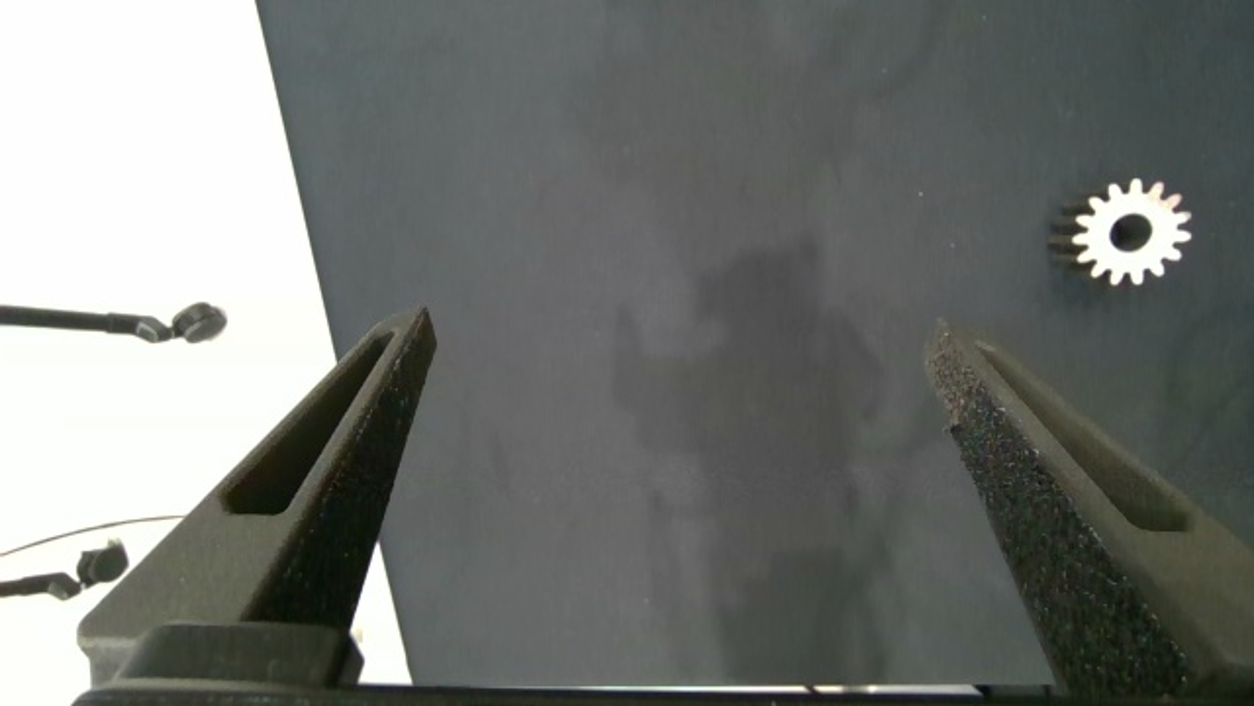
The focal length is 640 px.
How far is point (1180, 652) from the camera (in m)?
0.065
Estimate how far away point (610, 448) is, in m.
0.350
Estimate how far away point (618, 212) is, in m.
0.327
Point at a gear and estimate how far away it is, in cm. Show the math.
Pixel: (1117, 261)
Edges: (1097, 197), (1162, 262)
Size in pixels = √((1162 − 1097)² + (262 − 197)²) = 92 px
Actual size ≈ 3.8 cm
Distance from the camera = focal length × actual size ÷ size in pixels = 640 × 3.8 ÷ 92 = 26.4 cm
